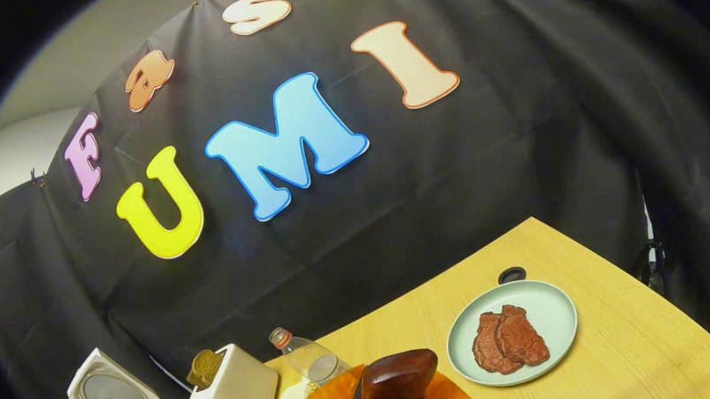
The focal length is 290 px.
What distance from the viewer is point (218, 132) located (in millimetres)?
670

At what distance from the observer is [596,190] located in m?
0.555

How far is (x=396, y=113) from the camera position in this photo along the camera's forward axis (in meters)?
0.639

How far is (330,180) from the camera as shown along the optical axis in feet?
2.199

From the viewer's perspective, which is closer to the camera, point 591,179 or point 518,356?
point 518,356

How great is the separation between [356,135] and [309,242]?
0.315 meters

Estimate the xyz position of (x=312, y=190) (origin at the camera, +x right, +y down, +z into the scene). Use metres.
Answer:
(-0.101, -0.027, 0.675)

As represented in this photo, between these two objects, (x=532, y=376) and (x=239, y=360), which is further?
(x=239, y=360)

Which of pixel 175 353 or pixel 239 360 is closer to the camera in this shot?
pixel 239 360

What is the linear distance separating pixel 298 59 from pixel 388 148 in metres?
0.361

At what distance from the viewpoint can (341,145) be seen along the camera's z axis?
2.179 feet

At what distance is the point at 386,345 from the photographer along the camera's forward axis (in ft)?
1.569

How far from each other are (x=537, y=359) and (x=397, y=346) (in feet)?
0.921

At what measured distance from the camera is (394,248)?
2.242 feet

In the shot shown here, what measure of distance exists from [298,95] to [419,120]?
0.299m

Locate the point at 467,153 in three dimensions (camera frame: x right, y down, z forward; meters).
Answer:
(0.262, -0.133, 0.630)

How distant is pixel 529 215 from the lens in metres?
0.632

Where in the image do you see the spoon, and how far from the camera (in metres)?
(396, 386), 0.077 metres
